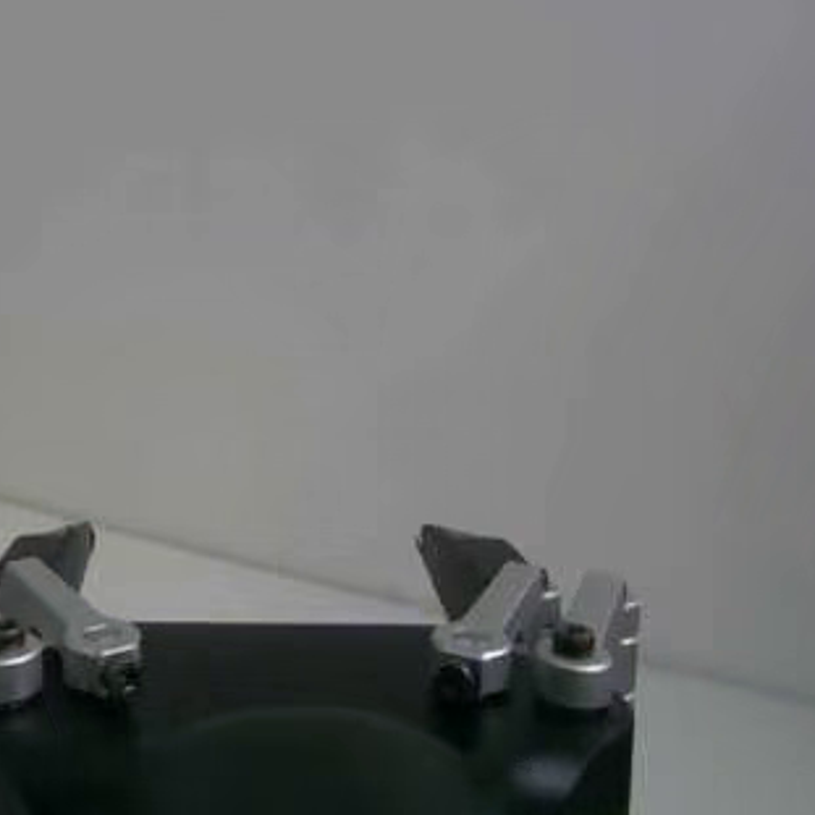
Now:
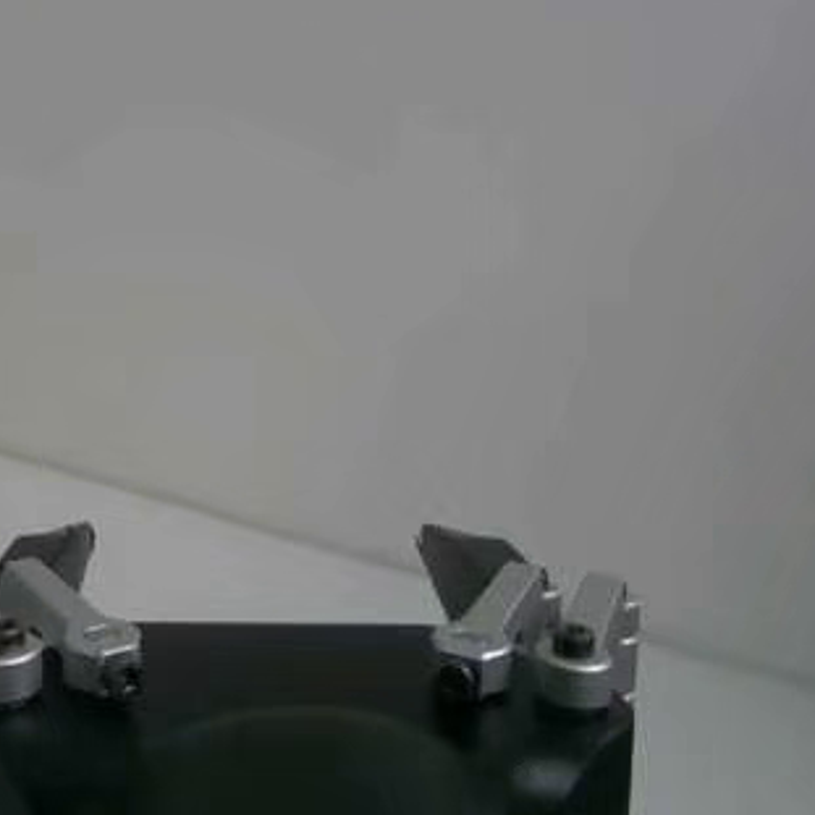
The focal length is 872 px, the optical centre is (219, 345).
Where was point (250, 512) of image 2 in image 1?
[255, 548]
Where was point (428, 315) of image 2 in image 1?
[424, 348]
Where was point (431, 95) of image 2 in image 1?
[416, 130]
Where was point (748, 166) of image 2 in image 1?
[734, 190]
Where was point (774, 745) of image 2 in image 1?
[788, 769]
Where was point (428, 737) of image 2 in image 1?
on the gripper
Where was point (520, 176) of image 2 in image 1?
[509, 208]
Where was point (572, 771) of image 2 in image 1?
on the gripper
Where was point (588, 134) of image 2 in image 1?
[574, 164]
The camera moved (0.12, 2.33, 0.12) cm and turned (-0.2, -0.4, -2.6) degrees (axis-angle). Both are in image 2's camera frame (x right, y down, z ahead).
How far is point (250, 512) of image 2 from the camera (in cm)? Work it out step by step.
In image 1: (255, 548)
Lens distortion: small
Without the rotation = (255, 548) rotated by (0.2, 0.4, 2.6) degrees = (252, 546)
Disparity in y = 546 - 512 = 34 px
Pixels from centre = 546 - 345 = 201 px
Depth = (focal length * move down - pixels from centre * move ahead) / disparity = (872 * 2.33 - 201 * 0.12) / 34 = (2031.76 - 24.12) / 34 = 2007.64 / 34 = 59.0 cm
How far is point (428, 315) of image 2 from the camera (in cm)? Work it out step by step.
In image 1: (424, 348)
Lens distortion: small
Without the rotation = (424, 348) rotated by (0.2, 0.4, 2.6) degrees = (430, 354)
Disparity in y = 354 - 315 = 39 px
Pixels from centre = 354 - 345 = 9 px
Depth = (focal length * move down - pixels from centre * move ahead) / disparity = (872 * 2.33 - 9 * 0.12) / 39 = (2031.76 - 1.08) / 39 = 2030.68 / 39 = 52.1 cm
